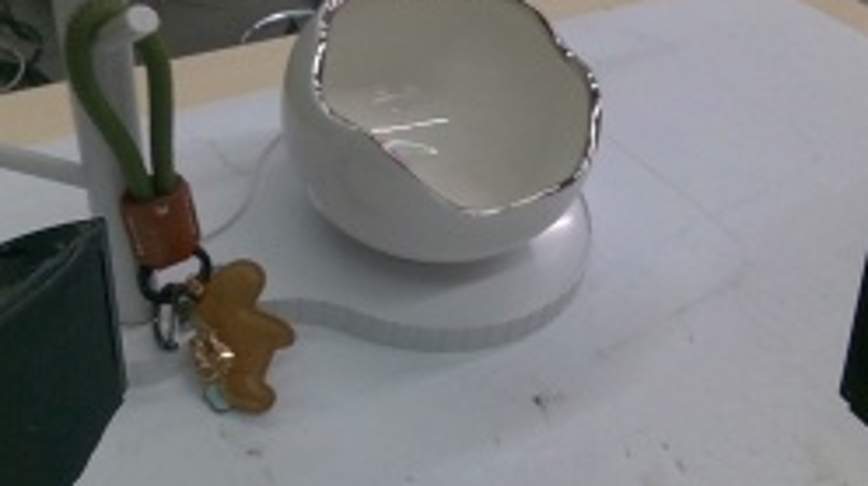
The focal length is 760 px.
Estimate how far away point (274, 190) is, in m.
0.37
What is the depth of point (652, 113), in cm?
49.0
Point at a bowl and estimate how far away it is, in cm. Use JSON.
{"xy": [439, 92], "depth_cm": 36.5}
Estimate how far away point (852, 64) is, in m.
0.58
